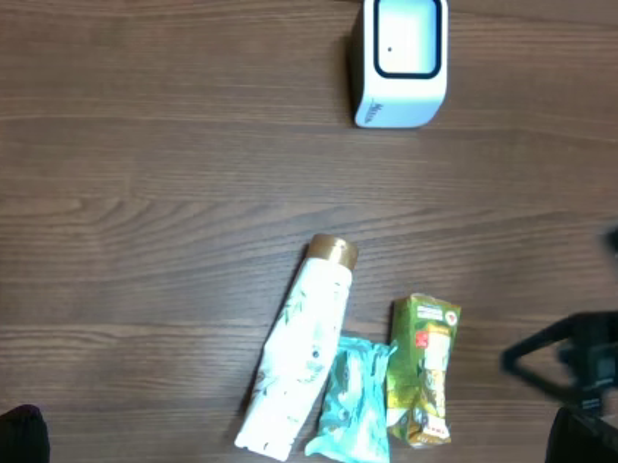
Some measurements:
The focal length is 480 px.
### If the end effector should aim straight at the packet at x=350, y=440, what in-plane move is needed? A rough figure will do. Use a full sentence.
Relative to where the gripper currently aims, the packet at x=350, y=440 lies 5 cm to the right and 26 cm down.

### What's the approach distance from the fingertips to the packet at x=350, y=440? A rough figure will do. Use a full sentence.
The axial distance from the jaws to the packet at x=350, y=440 is 24 cm.

